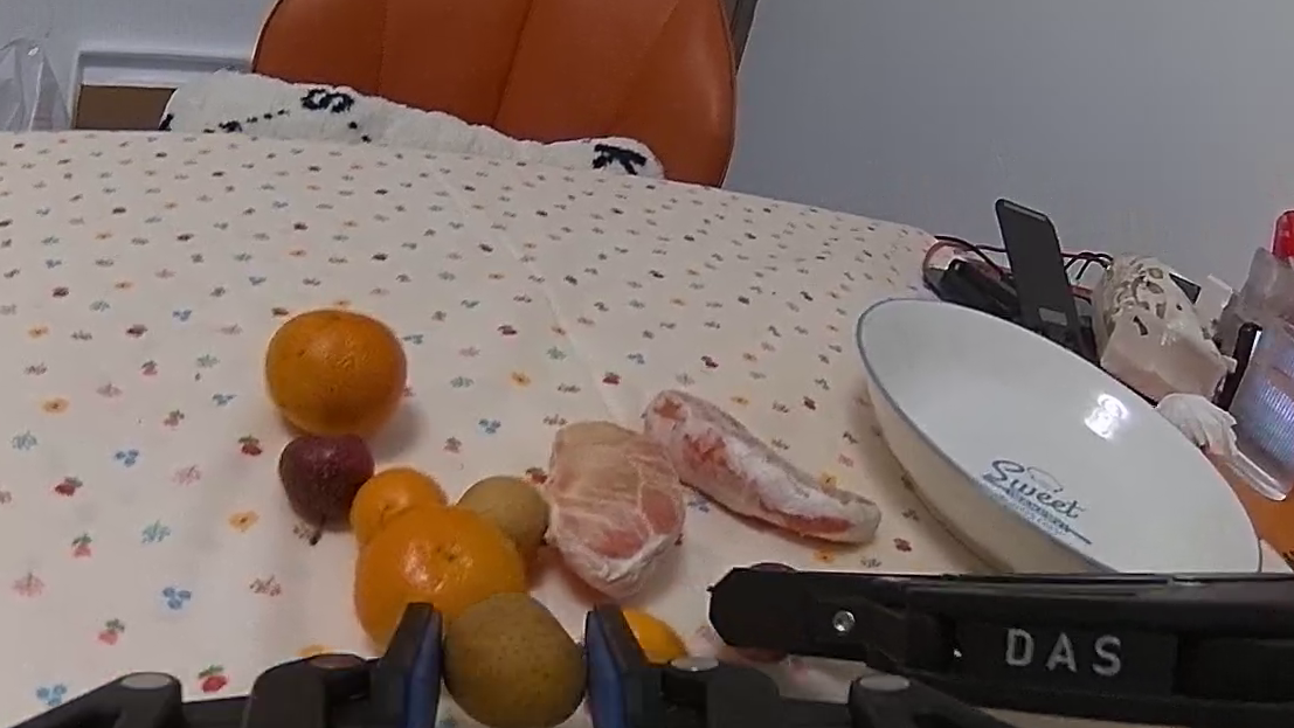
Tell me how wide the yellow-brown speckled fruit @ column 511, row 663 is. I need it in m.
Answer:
0.022 m
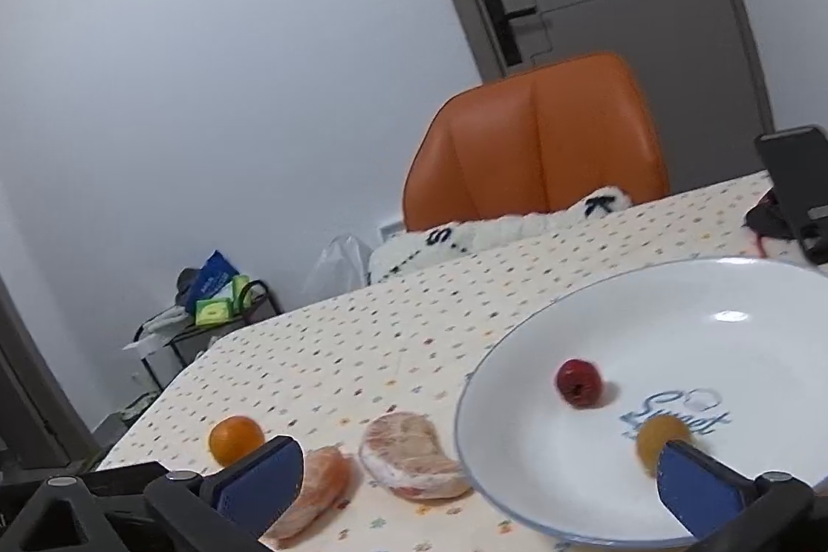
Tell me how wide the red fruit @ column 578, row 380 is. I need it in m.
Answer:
0.024 m
